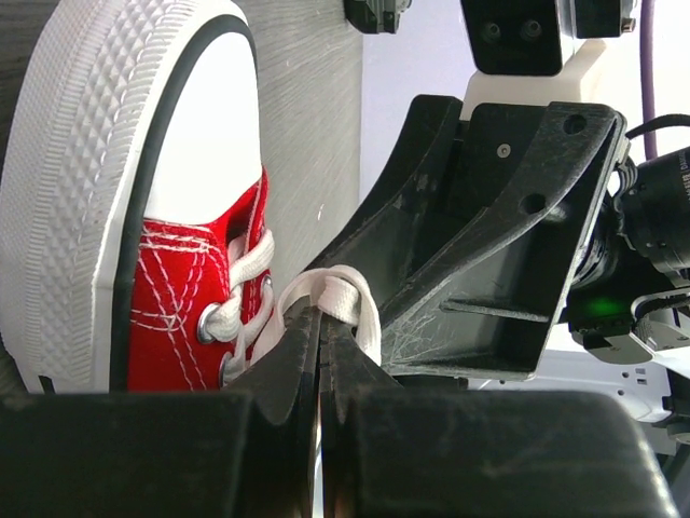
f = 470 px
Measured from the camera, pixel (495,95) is 21.4 centimetres away.
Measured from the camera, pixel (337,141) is 49.9 centimetres away.
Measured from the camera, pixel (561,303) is 17.6 centimetres away.
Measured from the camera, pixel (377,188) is 19.4 centimetres away.
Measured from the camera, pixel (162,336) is 9.7 centimetres away.
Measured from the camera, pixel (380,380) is 8.9 centimetres away.
